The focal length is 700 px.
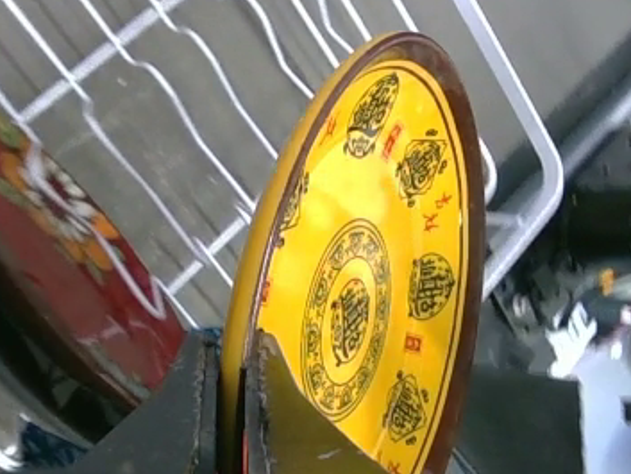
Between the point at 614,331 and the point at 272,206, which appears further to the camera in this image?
the point at 614,331

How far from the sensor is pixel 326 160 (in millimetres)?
172

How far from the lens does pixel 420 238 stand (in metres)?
0.22

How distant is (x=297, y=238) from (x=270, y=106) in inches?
9.79

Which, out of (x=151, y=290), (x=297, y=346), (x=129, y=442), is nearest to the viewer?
(x=129, y=442)

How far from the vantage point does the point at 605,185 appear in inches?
21.77

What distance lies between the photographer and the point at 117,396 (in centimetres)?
21.5

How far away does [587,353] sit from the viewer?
584 mm

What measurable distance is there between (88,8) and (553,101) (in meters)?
0.36

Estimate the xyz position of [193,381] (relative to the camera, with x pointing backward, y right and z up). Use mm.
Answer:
(-110, -20, -23)

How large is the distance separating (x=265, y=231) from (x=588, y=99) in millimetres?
513

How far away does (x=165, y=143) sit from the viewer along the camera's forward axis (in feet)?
1.20

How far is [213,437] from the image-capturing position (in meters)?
0.09

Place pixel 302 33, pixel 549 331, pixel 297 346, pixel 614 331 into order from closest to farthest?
pixel 297 346, pixel 302 33, pixel 549 331, pixel 614 331

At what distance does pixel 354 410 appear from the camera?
20.4 cm

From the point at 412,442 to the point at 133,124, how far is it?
21.8 cm

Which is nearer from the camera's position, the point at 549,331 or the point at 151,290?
the point at 151,290

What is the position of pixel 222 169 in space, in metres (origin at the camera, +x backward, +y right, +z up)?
(-0.386, -0.052, 0.038)

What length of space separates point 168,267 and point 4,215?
0.15 metres

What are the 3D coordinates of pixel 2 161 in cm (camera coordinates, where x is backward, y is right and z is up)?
(-26.5, -12.4, 3.0)

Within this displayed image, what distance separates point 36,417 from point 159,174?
0.18 meters

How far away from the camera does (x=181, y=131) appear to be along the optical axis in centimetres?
37.1
